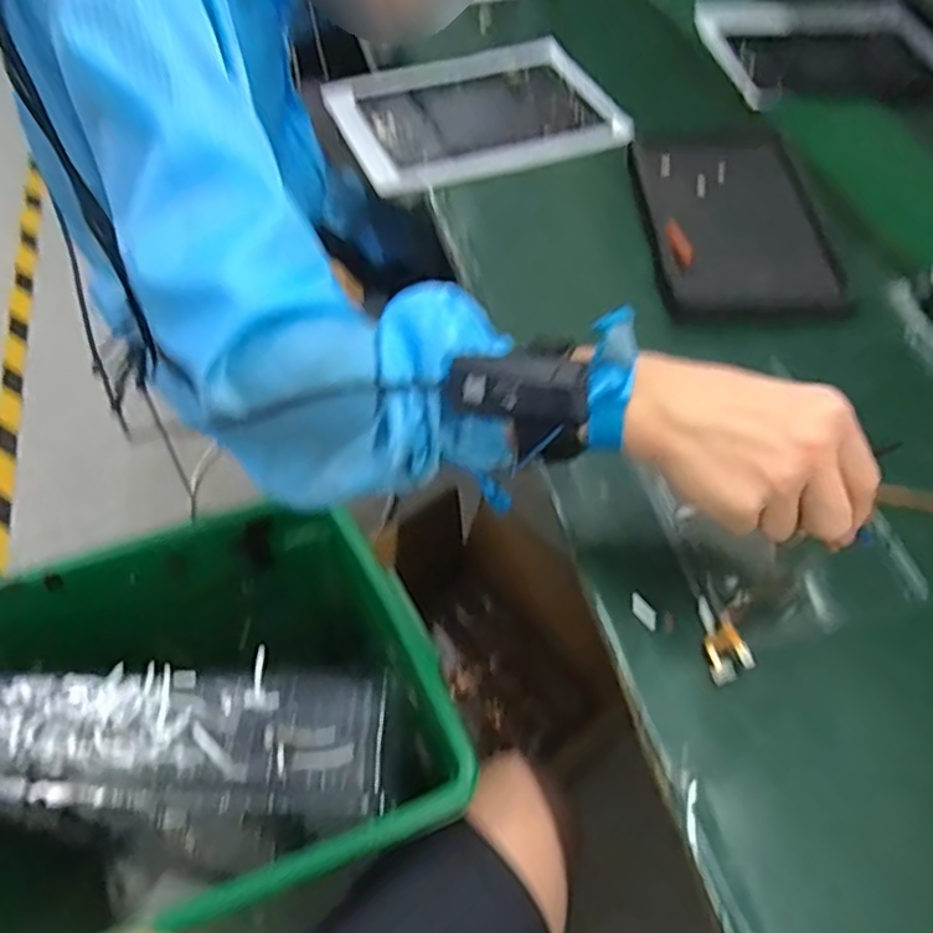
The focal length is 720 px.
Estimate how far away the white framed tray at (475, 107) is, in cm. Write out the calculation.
Edges: (345, 144), (602, 89)
Actual size ≈ 28.1 cm
Apparent size = √((602 − 345)² + (144 − 89)²) = 263 px
Depth = focal length × actual size ÷ apparent size = 720 × 28.1 ÷ 263 = 76.9 cm
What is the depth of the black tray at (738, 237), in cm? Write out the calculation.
Edges: (630, 145), (847, 309)
Actual size ≈ 24.4 cm
Apparent size = √((847 − 630)² + (309 − 145)²) = 272 px
Depth = focal length × actual size ÷ apparent size = 720 × 24.4 ÷ 272 = 64.6 cm
